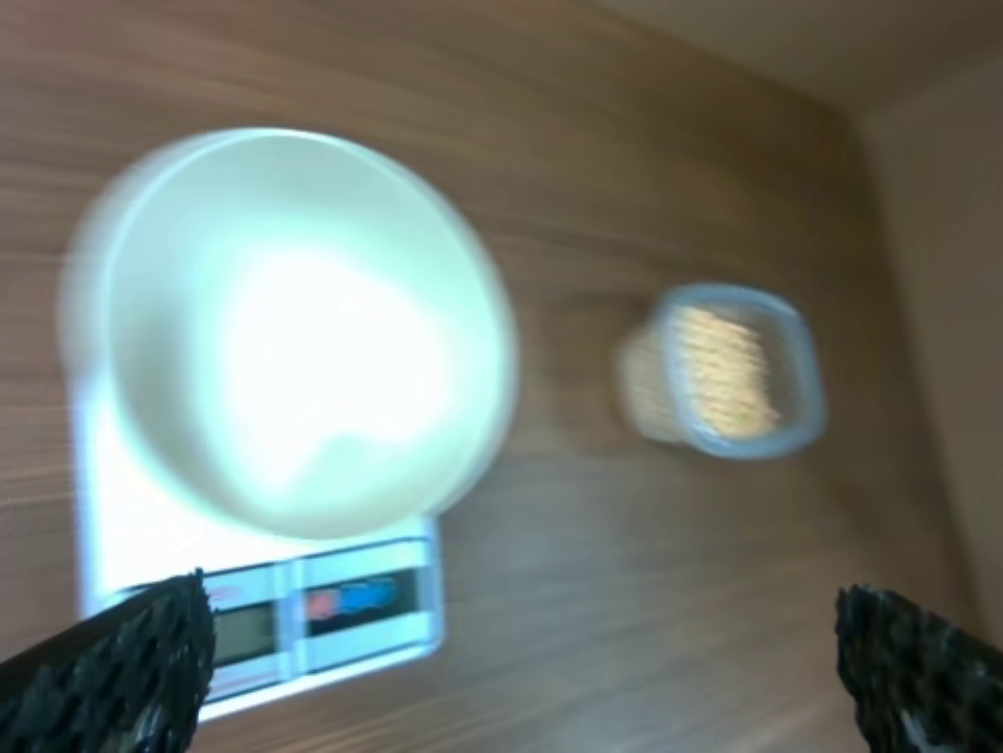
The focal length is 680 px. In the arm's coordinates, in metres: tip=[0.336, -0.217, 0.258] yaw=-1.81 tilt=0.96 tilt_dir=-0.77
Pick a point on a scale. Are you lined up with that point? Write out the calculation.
Scale: pixel (329, 607)
Where the gripper would land if it went straight down: (186, 609)
Gap right in the image ≈ 0.058 m
Gap up in the image ≈ 0.002 m
Image right, in the arm's axes = (cos(yaw), sin(yaw)) = (cos(-1.81), sin(-1.81)) = (-0.237, -0.972)
Image up, in the arm's axes = (-sin(yaw), cos(yaw)) = (0.972, -0.237)
Move = gap right × image right + gap up × image up = 0.058 × (-0.237, -0.972) + 0.002 × (0.972, -0.237) = (-0.012, -0.057) m
New position = tip + move = (0.336, -0.217) + (-0.012, -0.057) = (0.324, -0.274) m
Distance to move = √((-0.012)² + (-0.057)²) = 0.058 m
Lined up (within 0.02 m)? 0.058 ≥ 0.02, so no
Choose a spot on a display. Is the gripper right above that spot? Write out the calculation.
Display: pixel (245, 626)
Where the gripper would land if it went straight down: (186, 609)
Gap right in the image ≈ 0.021 m
Gap up in the image ≈ -0.007 m
Image right, in the arm's axes = (cos(yaw), sin(yaw)) = (cos(-1.81), sin(-1.81)) = (-0.237, -0.972)
Image up, in the arm's axes = (-sin(yaw), cos(yaw)) = (0.972, -0.237)
Move = gap right × image right + gap up × image up = 0.021 × (-0.237, -0.972) + (-0.007) × (0.972, -0.237) = (-0.012, -0.019) m
New position = tip + move = (0.336, -0.217) + (-0.012, -0.019) = (0.324, -0.236) m
Distance to move = √((-0.012)² + (-0.019)²) = 0.022 m
Lined up (within 0.02 m)? 0.022 ≥ 0.02, so no
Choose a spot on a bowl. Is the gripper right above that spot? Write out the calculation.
Bowl: pixel (287, 316)
Where the gripper would land if it went straight down: (186, 609)
Gap right in the image ≈ 0.015 m
Gap up in the image ≈ 0.131 m
Image right, in the arm's axes = (cos(yaw), sin(yaw)) = (cos(-1.81), sin(-1.81)) = (-0.237, -0.972)
Image up, in the arm's axes = (-sin(yaw), cos(yaw)) = (0.972, -0.237)
Move = gap right × image right + gap up × image up = 0.015 × (-0.237, -0.972) + 0.131 × (0.972, -0.237) = (0.124, -0.046) m
New position = tip + move = (0.336, -0.217) + (0.124, -0.046) = (0.460, -0.263) m
Distance to move = √(0.124² + (-0.046)²) = 0.132 m
Lined up (within 0.02 m)? 0.132 ≥ 0.02, so no
